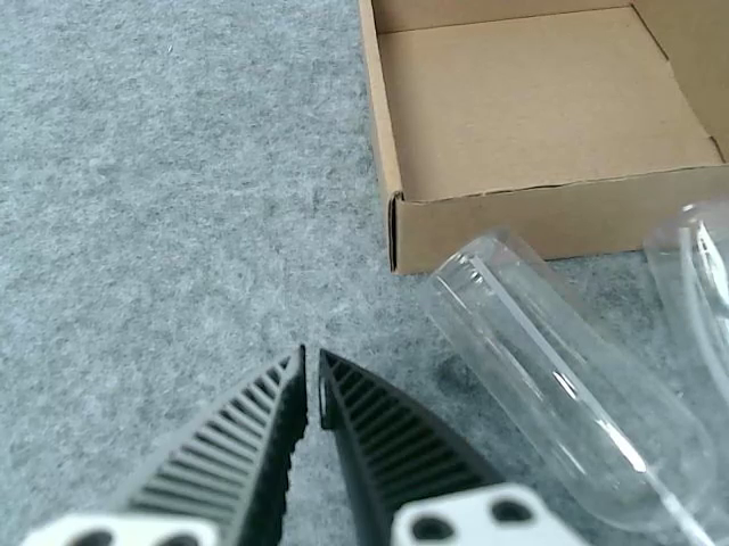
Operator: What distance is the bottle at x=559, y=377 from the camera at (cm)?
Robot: Around 17.0 cm.
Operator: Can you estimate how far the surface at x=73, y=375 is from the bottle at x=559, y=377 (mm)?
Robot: I get 181 mm.
